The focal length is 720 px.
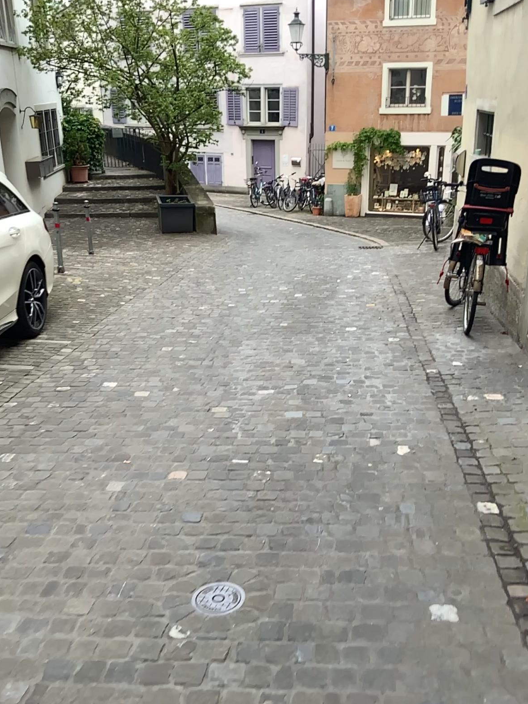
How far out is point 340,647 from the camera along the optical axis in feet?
7.30

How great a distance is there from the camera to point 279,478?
11.1ft

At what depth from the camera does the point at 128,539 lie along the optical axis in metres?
2.91

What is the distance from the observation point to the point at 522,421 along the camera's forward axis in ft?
12.9

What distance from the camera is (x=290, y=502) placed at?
3.16m

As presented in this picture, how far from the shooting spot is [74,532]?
2.97m

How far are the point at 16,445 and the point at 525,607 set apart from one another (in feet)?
8.90

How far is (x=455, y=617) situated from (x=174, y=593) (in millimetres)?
965

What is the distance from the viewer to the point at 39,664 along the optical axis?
2211 mm

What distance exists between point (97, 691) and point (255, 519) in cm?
108

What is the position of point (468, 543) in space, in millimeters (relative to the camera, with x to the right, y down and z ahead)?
(800, 746, 2777)

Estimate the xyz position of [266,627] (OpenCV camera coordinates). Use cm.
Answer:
(1, 90, 234)

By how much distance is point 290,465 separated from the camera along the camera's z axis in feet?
11.6

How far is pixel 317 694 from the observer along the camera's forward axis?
80.0 inches

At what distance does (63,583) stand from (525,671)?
5.23 feet

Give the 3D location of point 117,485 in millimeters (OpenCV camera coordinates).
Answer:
(-685, 626, 3381)
